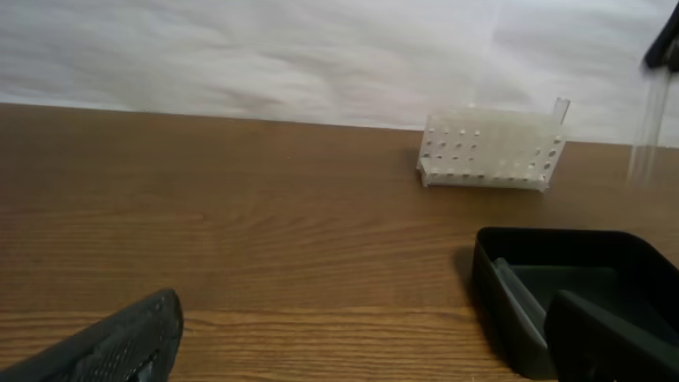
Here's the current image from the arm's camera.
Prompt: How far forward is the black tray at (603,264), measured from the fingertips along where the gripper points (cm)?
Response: 24.0

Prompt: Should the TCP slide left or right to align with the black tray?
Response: right

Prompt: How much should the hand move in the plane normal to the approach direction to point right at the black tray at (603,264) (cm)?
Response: right 24.5; down 18.0

